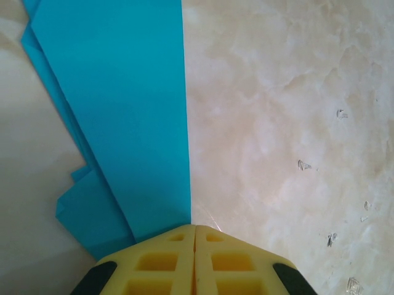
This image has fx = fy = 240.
- how much do we shift the wrist sideways to center the fingers on the paper at <123, 111>
(Unit: millimeters) Use a full sentence.
- To be in line with the paper at <123, 111>, the fingertips should slide 24 mm left.
- how far is the paper at <123, 111> in front of gripper along the direction its pointing
(Unit: millimeters) Use a full sentence.
- The gripper's remaining advance to be level with the paper at <123, 111> is 9 mm.
